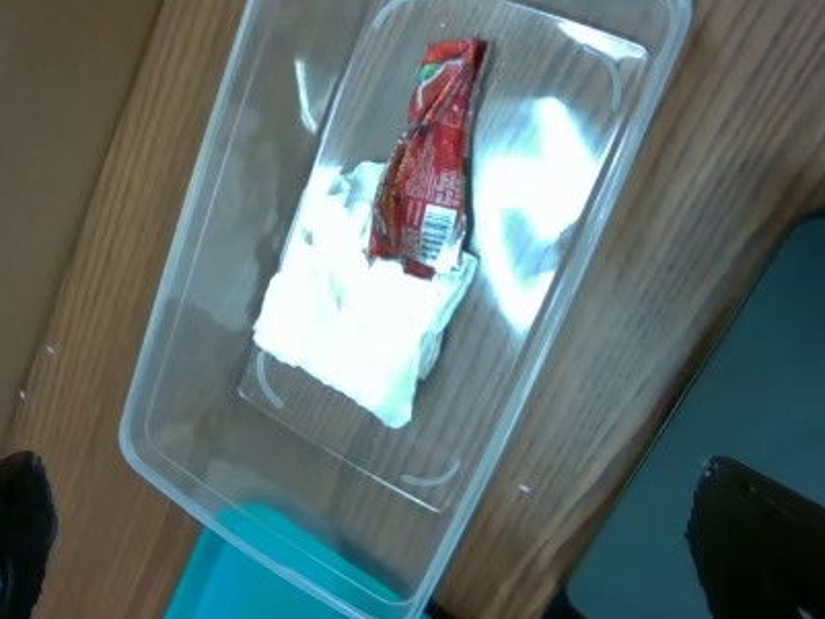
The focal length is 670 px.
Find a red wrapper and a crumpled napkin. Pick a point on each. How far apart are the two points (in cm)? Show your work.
Red wrapper: pixel (431, 157), depth ~ 35.1 cm
Crumpled napkin: pixel (344, 311), depth ~ 39.1 cm
Gap in the image plane ~ 9.7 cm
Depth gap = 39.1 - 35.1 = 4.0 cm
Total distance = sqrt(gap in the image plane**2 + depth gap**2) = sqrt(9.7**2 + 4.0**2) = 10.5 cm
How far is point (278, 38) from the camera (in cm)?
33.4
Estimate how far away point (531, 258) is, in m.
0.37
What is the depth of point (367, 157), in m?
0.40
